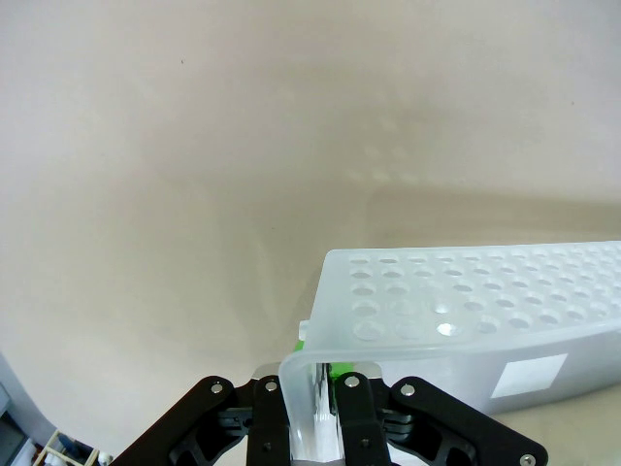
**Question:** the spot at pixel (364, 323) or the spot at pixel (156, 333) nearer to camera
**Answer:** the spot at pixel (364, 323)

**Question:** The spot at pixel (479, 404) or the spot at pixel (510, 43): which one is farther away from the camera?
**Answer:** the spot at pixel (479, 404)

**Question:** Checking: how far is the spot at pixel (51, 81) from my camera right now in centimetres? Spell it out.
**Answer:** fifteen centimetres

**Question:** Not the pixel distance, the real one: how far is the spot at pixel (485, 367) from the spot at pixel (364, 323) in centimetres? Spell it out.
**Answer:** fourteen centimetres

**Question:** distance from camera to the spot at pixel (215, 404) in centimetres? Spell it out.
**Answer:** nine centimetres

